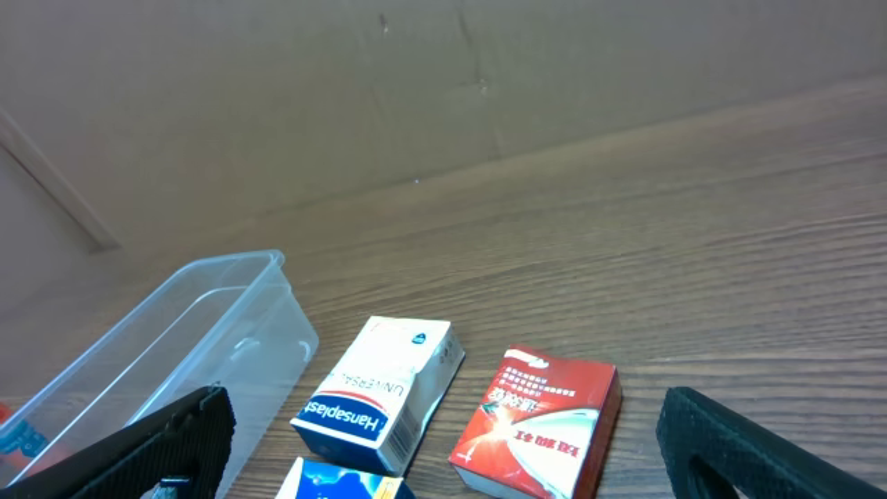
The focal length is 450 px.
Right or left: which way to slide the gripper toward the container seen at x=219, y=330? left
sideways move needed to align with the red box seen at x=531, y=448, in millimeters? right: 48 mm
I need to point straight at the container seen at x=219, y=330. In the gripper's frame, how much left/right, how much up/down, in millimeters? left: 153 mm; down: 109 mm
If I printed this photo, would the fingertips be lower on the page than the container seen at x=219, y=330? yes
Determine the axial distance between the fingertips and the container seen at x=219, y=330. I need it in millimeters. 184 mm
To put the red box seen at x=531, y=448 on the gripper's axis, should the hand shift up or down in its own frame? down
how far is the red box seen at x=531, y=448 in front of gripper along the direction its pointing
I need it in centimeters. 10.0 cm
